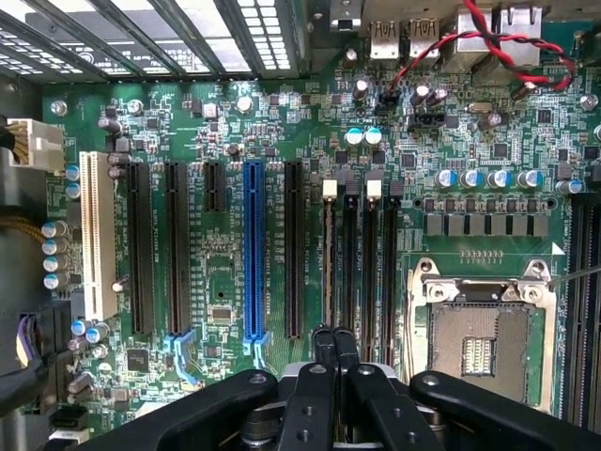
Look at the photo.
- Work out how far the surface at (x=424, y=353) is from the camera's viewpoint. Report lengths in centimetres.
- The surface at (x=424, y=353) lies at roughly 19.1 centimetres from the camera.
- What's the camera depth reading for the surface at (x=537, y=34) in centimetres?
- The surface at (x=537, y=34) is at a depth of 15.1 centimetres.
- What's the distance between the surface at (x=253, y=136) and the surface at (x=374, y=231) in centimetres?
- The distance of the surface at (x=253, y=136) from the surface at (x=374, y=231) is about 7.9 centimetres.
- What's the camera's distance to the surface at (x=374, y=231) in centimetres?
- The surface at (x=374, y=231) appears at a camera distance of 18.7 centimetres.
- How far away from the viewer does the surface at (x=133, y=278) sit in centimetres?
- From the lens, the surface at (x=133, y=278) is about 19.0 centimetres away.
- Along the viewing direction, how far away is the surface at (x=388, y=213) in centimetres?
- In this image, the depth of the surface at (x=388, y=213) is roughly 18.5 centimetres.
